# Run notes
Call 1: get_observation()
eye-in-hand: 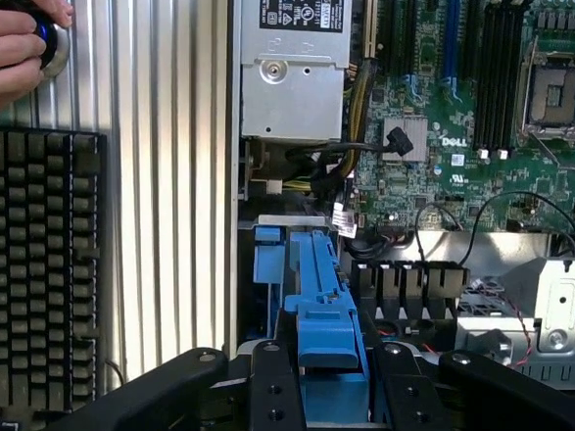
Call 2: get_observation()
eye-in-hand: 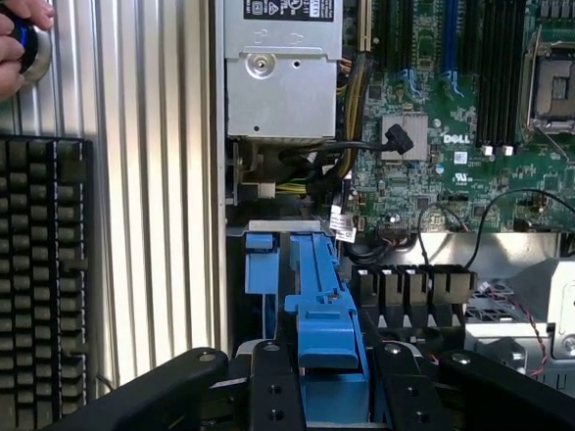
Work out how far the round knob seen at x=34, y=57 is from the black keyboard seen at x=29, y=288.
About 0.218 m
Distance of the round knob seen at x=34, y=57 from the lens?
About 0.357 m
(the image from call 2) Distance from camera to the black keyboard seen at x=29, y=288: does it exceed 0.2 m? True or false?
True
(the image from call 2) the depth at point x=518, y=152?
About 0.380 m
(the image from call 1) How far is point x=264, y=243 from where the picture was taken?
About 0.263 m
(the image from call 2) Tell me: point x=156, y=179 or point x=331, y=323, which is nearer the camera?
Point x=331, y=323
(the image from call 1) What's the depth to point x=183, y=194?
About 0.415 m
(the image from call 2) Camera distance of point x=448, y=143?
About 0.377 m
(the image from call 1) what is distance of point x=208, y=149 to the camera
About 0.409 m
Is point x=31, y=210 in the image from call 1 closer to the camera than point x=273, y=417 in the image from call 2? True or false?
False
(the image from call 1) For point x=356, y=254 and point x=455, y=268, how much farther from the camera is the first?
About 0.061 m
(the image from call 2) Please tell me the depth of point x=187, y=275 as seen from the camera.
About 0.408 m
